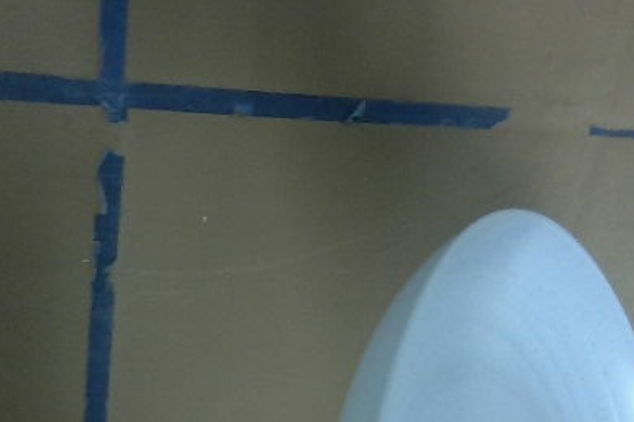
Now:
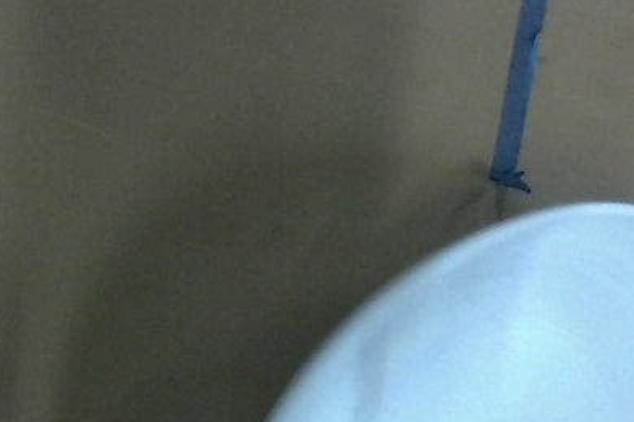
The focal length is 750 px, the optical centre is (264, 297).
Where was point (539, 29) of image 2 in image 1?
out of view
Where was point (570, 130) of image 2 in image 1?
out of view
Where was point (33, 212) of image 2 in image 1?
out of view
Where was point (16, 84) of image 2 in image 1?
out of view
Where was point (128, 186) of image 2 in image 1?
out of view
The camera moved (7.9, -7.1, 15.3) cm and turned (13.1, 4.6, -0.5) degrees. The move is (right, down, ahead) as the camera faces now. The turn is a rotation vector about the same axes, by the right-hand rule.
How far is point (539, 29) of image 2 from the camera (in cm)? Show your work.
Same point in image 1: out of view, so can't triangulate
Depth ≈ 22.6 cm
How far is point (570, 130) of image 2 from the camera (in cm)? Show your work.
Same point in image 1: out of view, so can't triangulate
Depth ≈ 23.7 cm
